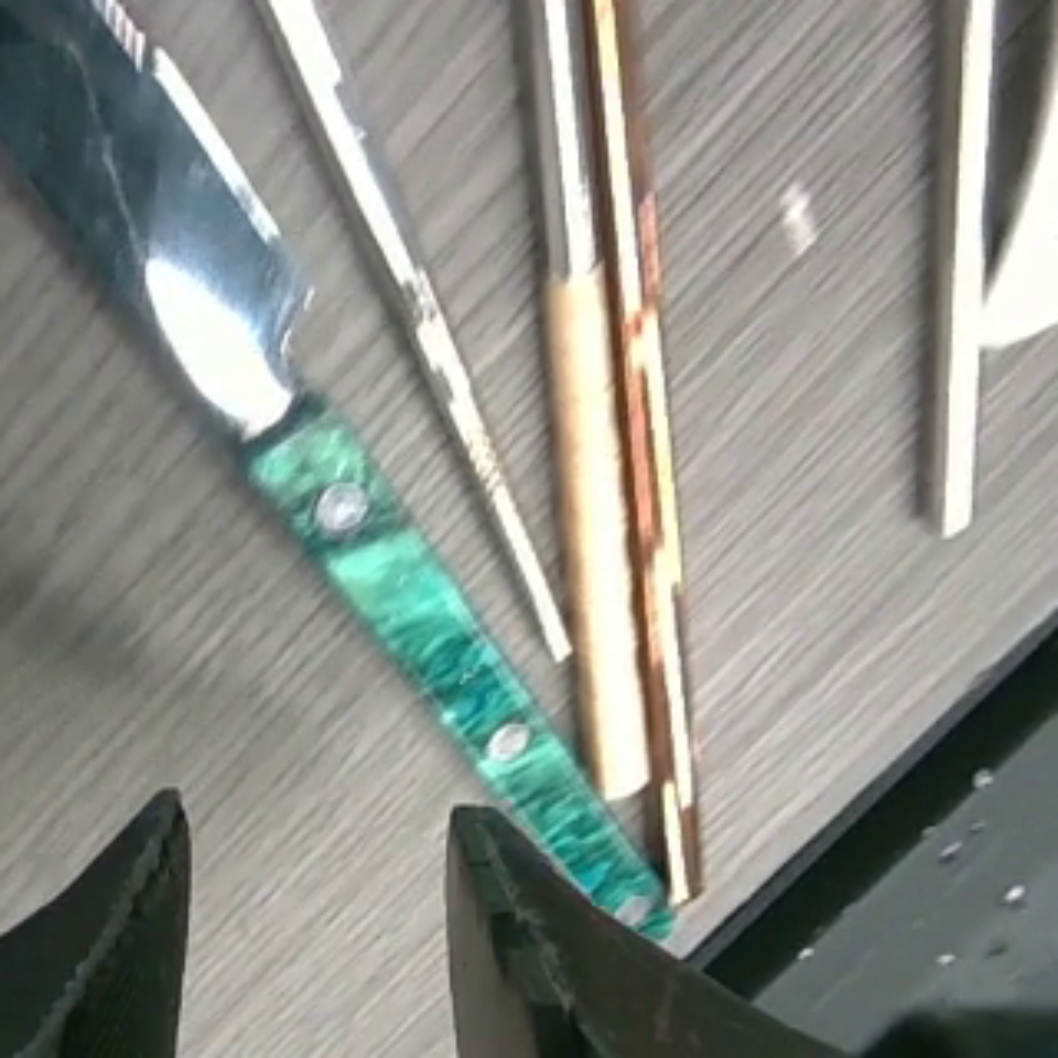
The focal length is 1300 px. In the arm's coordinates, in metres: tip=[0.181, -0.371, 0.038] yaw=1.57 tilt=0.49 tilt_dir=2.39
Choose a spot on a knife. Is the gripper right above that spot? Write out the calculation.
Knife: pixel (94, 110)
Where the gripper would land: (265, 700)
Error right in the picture ~ -0.016 m
Error up in the picture ~ 0.073 m
Picture right, in the arm's axes = (cos(yaw), sin(yaw)) = (cos(1.57), sin(1.57)) = (0.001, 1.000)
Picture up, in the arm's axes = (-sin(yaw), cos(yaw)) = (-1.000, 0.001)
Move = error right * picture right + error up * picture up = -0.016 * (0.001, 1.000) + 0.073 * (-1.000, 0.001) = (-0.073, -0.016) m
Target = tip + move = (0.181, -0.371) + (-0.073, -0.016) = (0.108, -0.387) m
Length of the move = sqrt((-0.073)**2 + (-0.016)**2) = 0.075 m
Lined up (within 0.02 m)? 0.075 >= 0.02, so no
